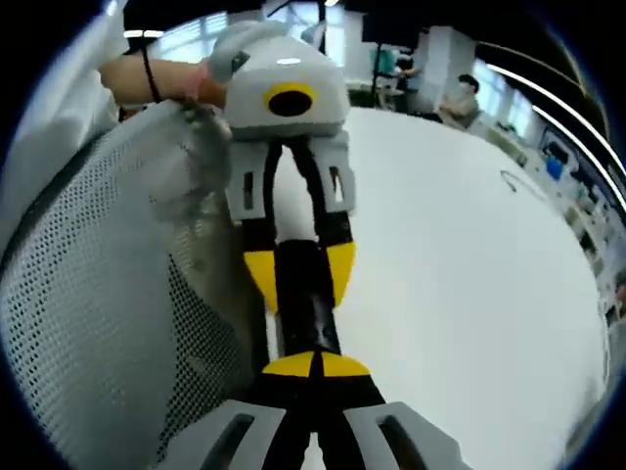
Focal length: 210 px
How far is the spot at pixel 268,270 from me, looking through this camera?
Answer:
About 14.2 centimeters
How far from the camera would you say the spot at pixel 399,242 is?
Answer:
About 20.4 centimeters
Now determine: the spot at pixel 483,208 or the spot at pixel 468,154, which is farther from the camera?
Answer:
The spot at pixel 468,154
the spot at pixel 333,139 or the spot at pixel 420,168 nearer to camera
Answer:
The spot at pixel 333,139
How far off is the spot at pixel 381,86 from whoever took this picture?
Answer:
About 147.9 centimeters
